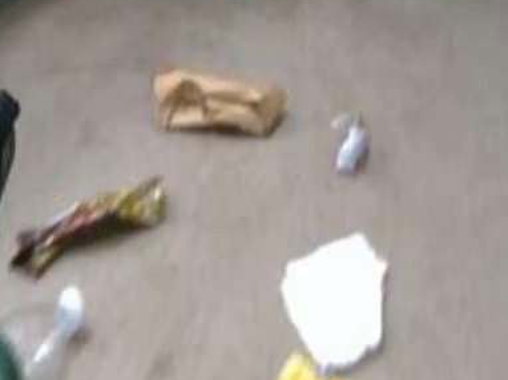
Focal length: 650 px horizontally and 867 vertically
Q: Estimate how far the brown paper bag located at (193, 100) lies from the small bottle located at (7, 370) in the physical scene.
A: Roughly 459 mm.
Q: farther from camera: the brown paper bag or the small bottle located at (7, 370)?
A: It would be the brown paper bag.
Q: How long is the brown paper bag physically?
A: Roughly 191 mm.
